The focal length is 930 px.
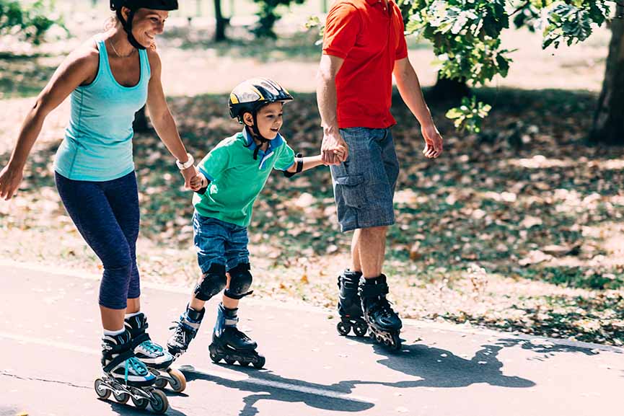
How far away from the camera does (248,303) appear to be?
6.54 metres

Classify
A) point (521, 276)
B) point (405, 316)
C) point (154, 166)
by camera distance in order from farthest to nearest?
point (154, 166)
point (521, 276)
point (405, 316)

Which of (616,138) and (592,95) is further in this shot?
(592,95)

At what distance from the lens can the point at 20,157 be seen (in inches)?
166

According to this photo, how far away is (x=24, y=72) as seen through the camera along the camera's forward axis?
18578 mm

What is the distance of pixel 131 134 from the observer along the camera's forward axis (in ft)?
15.3

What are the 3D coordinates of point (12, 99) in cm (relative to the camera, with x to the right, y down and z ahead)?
(-496, -179, 1538)

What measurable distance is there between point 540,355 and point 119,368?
2.49 metres

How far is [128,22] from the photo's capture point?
439cm

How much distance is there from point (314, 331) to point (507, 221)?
147 inches

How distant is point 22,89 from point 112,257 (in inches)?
512

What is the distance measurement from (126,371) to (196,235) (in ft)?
2.84

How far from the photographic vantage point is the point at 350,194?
5418 mm

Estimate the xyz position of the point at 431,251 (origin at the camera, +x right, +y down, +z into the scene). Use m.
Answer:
(1.06, 0.39, 8.29)

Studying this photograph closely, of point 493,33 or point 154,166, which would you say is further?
point 154,166

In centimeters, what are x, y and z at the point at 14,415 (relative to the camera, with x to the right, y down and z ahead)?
(-147, 102, 457)

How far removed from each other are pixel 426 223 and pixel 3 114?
789cm

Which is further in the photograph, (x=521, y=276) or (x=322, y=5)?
(x=322, y=5)

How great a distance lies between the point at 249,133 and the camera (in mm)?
4984

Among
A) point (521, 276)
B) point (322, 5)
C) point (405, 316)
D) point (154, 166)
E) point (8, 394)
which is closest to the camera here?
point (8, 394)

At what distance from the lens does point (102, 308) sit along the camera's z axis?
15.1ft

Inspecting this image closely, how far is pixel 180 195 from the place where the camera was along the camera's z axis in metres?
10.2

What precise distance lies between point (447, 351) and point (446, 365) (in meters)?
0.25
